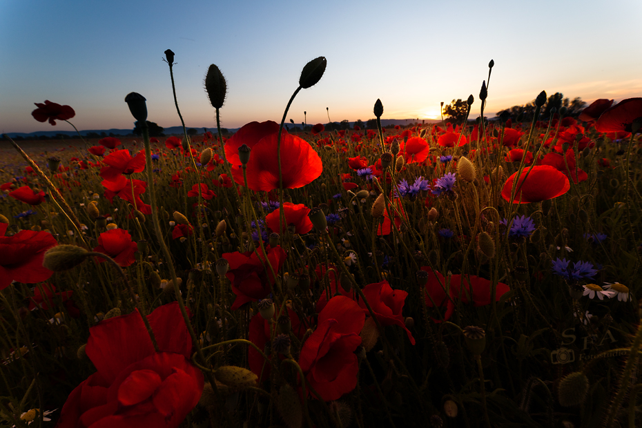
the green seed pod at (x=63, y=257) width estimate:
1.0 cm
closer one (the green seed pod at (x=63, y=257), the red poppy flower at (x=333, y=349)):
The green seed pod
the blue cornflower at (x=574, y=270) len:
3.7 cm
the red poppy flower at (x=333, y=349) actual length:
5.7 cm
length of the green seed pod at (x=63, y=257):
1.9 cm
